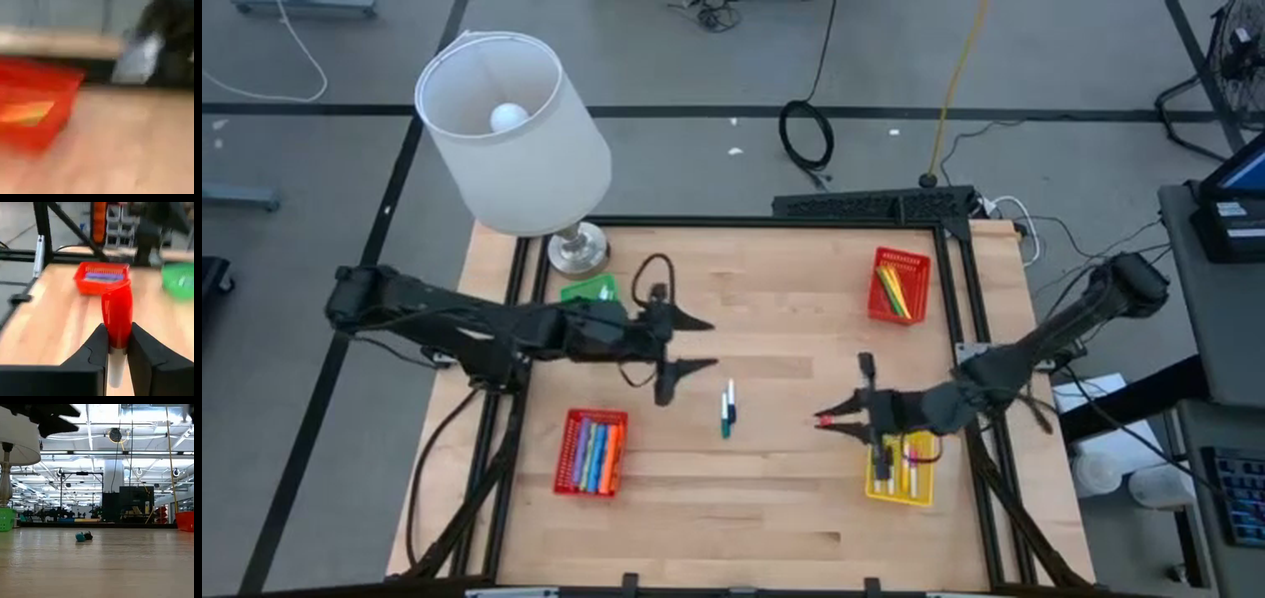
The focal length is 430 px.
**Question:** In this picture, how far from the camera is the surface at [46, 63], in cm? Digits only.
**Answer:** 67.9

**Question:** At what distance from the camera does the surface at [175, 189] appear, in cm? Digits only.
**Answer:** 45.5

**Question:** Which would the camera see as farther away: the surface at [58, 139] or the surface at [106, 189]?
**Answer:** surface at [58, 139]

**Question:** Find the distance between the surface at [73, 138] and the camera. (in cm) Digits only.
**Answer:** 53.7

